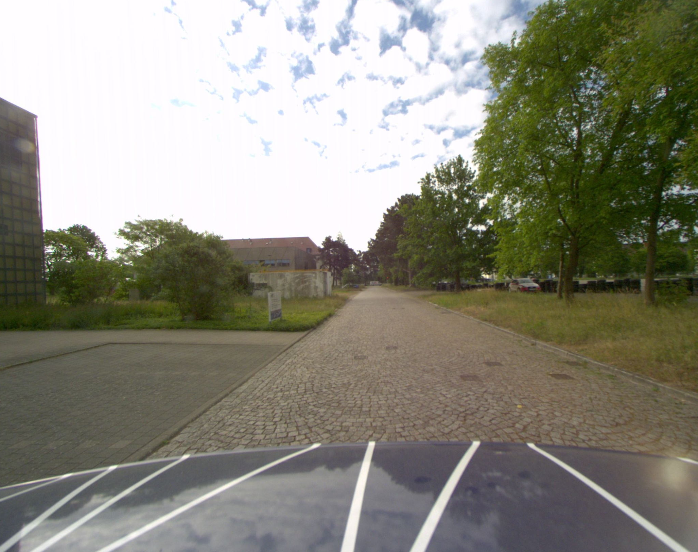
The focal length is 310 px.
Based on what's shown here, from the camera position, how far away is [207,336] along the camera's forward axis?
10.1 meters

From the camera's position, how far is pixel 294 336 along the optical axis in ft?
33.2

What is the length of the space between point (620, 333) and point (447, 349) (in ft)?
13.3

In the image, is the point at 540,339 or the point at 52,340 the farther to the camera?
the point at 52,340

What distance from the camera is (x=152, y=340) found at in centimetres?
945

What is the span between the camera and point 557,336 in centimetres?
723

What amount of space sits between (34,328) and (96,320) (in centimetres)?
185

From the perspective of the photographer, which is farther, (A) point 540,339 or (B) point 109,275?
(B) point 109,275

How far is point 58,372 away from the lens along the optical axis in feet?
21.0

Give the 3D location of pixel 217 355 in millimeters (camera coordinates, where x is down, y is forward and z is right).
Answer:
(1917, 7585, -3097)

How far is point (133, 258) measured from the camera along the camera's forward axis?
24609 millimetres

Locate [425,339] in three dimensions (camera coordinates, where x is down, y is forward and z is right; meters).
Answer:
(1.91, 9.07, 2.33)

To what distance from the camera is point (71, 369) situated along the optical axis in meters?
6.56

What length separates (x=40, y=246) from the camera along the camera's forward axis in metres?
17.1

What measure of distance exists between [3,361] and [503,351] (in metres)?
11.2

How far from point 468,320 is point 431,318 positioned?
2040mm

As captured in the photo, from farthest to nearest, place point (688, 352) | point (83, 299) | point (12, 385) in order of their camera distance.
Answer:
point (83, 299)
point (12, 385)
point (688, 352)

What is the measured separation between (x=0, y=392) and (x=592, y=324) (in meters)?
12.5

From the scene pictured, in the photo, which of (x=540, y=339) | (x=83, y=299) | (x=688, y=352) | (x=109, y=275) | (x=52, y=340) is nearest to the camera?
(x=688, y=352)

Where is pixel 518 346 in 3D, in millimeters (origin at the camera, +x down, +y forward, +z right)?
(1835, 7726, 4472)

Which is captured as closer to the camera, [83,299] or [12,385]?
[12,385]

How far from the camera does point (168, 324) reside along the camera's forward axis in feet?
40.3

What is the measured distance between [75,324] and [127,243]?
57.8 feet
